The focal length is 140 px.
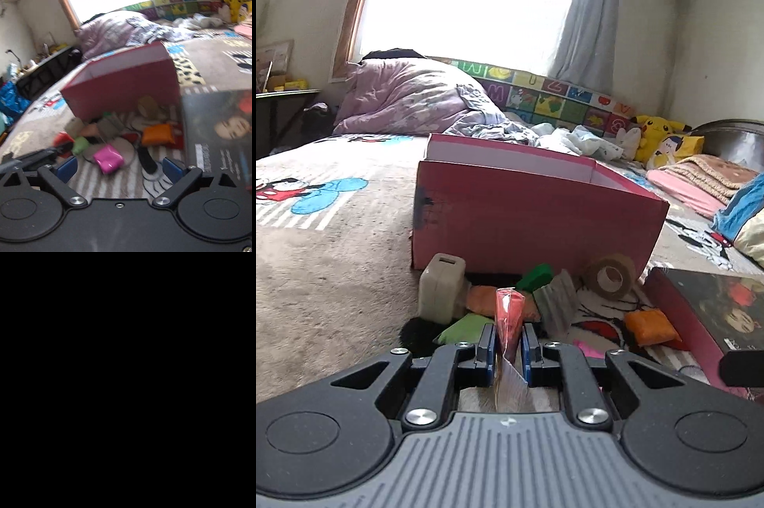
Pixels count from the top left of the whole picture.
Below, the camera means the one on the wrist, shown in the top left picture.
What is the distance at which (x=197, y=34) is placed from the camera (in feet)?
2.647

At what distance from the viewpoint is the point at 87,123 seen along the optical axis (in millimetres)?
364

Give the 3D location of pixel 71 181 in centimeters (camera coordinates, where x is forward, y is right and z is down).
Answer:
(24.2, -10.1, 10.4)

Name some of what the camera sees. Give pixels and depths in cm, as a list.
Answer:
- pink packet (108,158): 24.0 cm

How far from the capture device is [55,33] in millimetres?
1577

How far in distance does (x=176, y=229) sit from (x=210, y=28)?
1.494 metres

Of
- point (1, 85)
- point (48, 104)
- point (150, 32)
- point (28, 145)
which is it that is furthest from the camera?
point (1, 85)

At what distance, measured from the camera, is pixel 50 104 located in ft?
1.948

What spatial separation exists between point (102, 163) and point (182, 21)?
1.502 metres

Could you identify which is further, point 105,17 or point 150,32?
point 105,17

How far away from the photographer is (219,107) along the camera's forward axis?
0.700 ft

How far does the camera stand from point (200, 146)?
179 mm

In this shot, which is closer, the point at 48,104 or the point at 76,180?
the point at 76,180

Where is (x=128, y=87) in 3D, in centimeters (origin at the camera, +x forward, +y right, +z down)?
(29.6, 0.5, -8.0)

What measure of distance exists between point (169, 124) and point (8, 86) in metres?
1.398

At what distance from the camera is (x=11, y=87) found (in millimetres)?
989

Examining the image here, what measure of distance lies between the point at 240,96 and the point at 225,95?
34mm

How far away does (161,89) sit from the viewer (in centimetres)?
28.8
